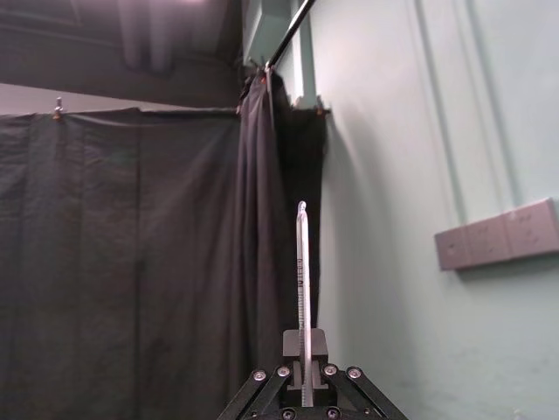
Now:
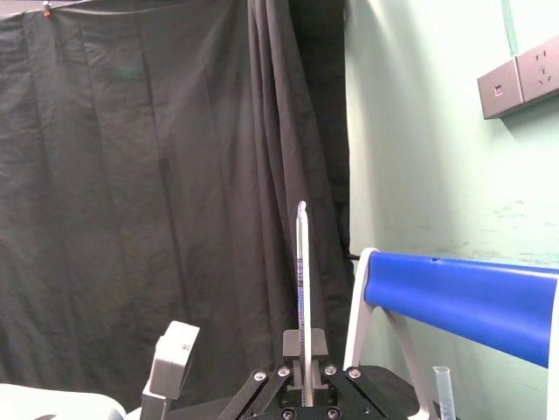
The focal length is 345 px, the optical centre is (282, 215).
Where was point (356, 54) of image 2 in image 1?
[332, 183]
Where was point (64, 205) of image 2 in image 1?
[25, 298]
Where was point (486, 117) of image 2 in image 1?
[442, 268]
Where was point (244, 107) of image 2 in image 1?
[226, 220]
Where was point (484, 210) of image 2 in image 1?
[443, 352]
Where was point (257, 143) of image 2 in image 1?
[234, 258]
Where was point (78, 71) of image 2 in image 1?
[72, 169]
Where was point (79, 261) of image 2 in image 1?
[26, 362]
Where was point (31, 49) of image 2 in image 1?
[33, 145]
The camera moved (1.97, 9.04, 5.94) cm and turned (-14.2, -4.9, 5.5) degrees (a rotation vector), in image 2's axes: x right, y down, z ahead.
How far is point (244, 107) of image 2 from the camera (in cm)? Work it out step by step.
In image 1: (226, 220)
Lens distortion: small
With the camera's turn undone = (226, 220) rotated by (14.2, 4.9, -5.5) degrees = (252, 138)
Shift in y = 138 - 107 = 31 px
Pixels from centre = 138 - 215 = -77 px
Depth = (focal length * move down - pixels from centre * move ahead) / shift = (345 * 9.04 - (-77) * 5.94) / 31 = (3118.8 - (-457.38)) / 31 = 3576.18 / 31 = 115.4 cm
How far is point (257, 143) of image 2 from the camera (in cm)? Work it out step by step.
In image 1: (234, 258)
Lens distortion: small
With the camera's turn undone = (234, 258) rotated by (14.2, 4.9, -5.5) degrees = (264, 175)
Shift in y = 175 - 143 = 32 px
Pixels from centre = 175 - 215 = -40 px
Depth = (focal length * move down - pixels from centre * move ahead) / shift = (345 * 9.04 - (-40) * 5.94) / 32 = (3118.8 - (-237.6)) / 32 = 3356.4 / 32 = 104.9 cm
